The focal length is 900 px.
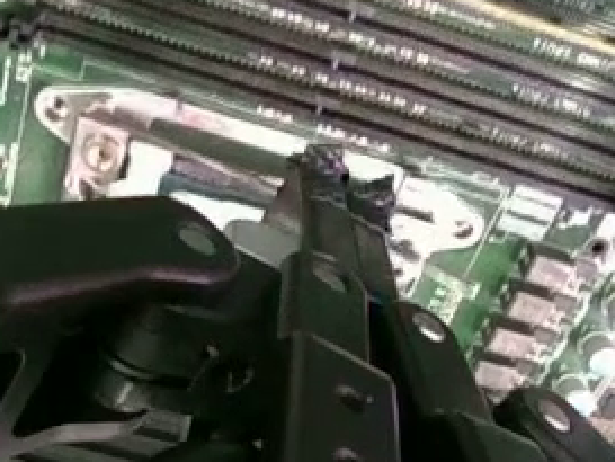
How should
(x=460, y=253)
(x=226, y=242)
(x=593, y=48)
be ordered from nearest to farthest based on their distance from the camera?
(x=226, y=242), (x=593, y=48), (x=460, y=253)

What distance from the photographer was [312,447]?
0.263 feet

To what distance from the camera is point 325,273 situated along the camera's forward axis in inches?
4.69

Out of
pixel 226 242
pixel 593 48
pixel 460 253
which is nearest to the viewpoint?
pixel 226 242

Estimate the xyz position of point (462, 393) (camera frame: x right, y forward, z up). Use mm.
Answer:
(19, 113, -20)

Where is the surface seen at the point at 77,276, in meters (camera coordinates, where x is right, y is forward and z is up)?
(-0.024, 0.094, -0.005)

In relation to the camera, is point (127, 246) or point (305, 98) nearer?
point (127, 246)

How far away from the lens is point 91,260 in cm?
9.7

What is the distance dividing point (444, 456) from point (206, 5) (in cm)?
11.3

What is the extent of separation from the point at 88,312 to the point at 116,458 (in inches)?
6.09

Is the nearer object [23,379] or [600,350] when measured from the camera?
[23,379]

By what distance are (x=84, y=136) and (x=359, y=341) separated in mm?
104

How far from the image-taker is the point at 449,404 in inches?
4.26

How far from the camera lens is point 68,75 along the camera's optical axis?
18.9cm

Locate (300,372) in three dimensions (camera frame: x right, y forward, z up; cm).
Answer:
(-0.1, 9.1, -1.4)

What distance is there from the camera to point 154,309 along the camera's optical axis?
0.104 m

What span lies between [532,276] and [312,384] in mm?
126

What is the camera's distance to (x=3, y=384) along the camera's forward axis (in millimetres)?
91

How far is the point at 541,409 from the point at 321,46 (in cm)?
9.1

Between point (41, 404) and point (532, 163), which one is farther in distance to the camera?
point (532, 163)

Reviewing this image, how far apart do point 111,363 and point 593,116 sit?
0.416 ft

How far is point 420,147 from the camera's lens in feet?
0.633

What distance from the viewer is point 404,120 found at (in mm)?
190
